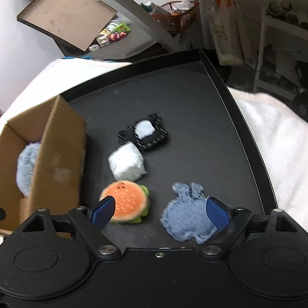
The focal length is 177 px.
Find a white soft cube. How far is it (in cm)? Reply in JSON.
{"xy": [127, 163], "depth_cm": 20.6}
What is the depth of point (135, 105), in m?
0.290
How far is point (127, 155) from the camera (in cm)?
21.2
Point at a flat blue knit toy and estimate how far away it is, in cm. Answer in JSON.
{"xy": [186, 213], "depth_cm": 17.5}
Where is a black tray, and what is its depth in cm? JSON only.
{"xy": [179, 99], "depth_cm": 27.3}
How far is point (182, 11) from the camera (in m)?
0.493
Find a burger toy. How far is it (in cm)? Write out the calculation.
Location: (129, 201)
Edges: (124, 180), (124, 223)
Size in pixels = 223 − 180 = 43 px
Real size ≈ 4.8 cm
Depth = focal length × real size ÷ size in pixels = 177 × 4.8 ÷ 43 = 19.8 cm
